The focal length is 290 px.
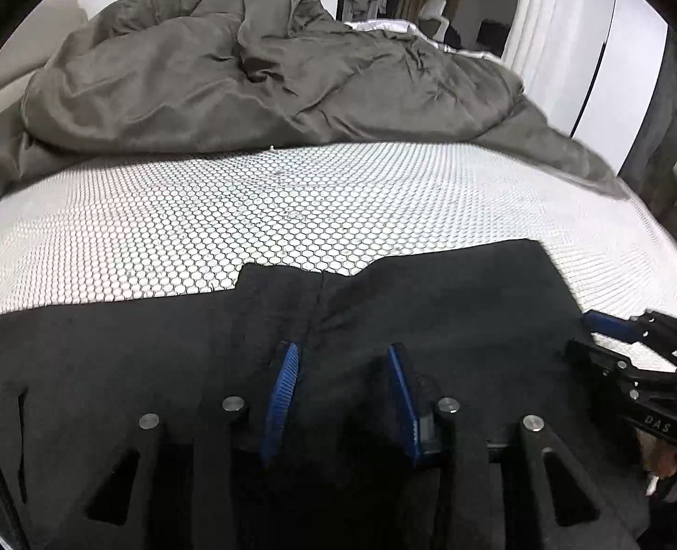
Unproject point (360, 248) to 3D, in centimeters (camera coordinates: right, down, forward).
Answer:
(2.1, -2.5, 26.9)

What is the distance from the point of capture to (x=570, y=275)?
284 mm

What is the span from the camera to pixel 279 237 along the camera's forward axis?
10.55 inches

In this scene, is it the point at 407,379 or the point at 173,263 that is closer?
the point at 407,379

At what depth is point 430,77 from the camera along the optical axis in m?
0.518

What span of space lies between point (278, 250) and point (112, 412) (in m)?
0.190

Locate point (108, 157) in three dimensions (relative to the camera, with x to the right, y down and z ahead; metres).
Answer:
(-0.392, -0.202, 0.349)

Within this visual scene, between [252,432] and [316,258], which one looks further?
[316,258]

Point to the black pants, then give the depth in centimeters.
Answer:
(398,318), 16.6 centimeters

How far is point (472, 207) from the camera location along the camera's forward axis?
0.352 meters

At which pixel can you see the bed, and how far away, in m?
[257, 215], 0.287 m

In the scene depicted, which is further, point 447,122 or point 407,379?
point 447,122

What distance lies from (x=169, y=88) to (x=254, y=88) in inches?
5.89

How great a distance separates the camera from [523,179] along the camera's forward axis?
457 mm

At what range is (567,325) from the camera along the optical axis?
0.172 metres

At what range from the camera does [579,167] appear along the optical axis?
1.724ft

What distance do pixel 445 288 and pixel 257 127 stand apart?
0.348 meters

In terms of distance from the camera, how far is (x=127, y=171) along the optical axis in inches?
13.36

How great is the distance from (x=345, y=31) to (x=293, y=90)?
0.308 meters
